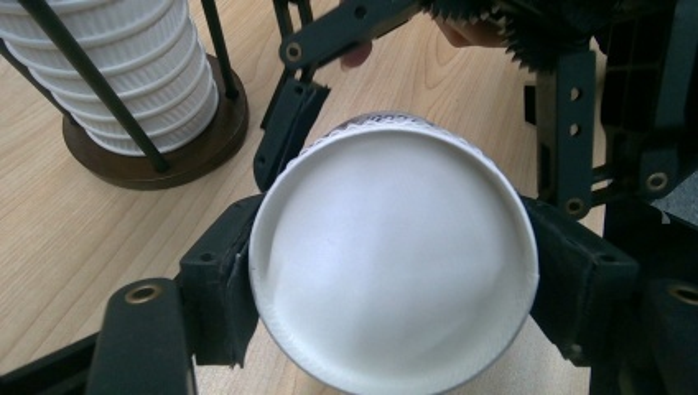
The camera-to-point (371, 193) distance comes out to 7.3 centimetres.
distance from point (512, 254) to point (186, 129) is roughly 18.8 centimetres
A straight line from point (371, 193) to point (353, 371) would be 3.9 centimetres long.
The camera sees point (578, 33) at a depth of 9.2 centimetres.
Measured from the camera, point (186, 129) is 20.3 centimetres away.
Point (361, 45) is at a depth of 10.8 centimetres.
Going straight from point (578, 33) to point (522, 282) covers 6.7 centimetres.
